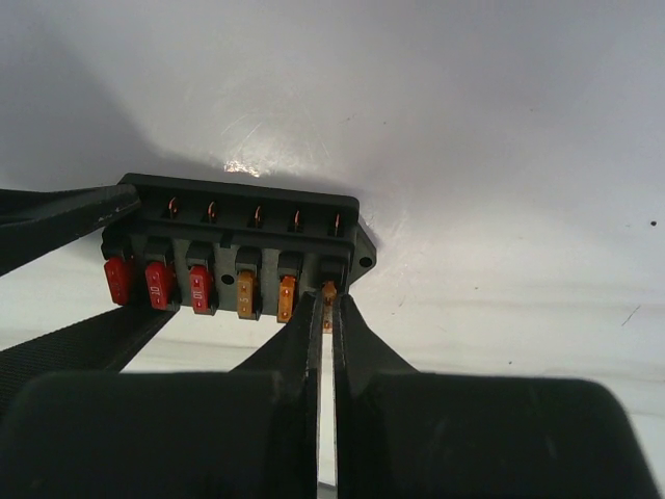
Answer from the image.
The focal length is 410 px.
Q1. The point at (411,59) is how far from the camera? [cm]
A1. About 13.1 centimeters.

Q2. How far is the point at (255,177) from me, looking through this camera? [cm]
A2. Approximately 16.2 centimeters.

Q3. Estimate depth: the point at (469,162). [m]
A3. Maybe 0.150 meters.

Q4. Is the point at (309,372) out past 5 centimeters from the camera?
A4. yes

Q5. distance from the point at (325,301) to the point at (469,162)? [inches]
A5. Just about 2.9 inches.

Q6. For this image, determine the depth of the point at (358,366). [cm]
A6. It's about 8.0 centimeters away.

